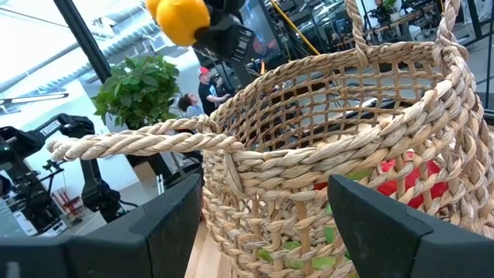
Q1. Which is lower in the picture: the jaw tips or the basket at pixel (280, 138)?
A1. the jaw tips

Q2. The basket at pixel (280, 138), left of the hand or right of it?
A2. right

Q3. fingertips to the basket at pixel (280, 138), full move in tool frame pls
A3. right 0.048 meters, down 0.092 meters, forward 0.306 meters

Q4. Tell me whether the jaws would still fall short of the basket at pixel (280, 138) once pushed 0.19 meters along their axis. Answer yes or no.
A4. yes

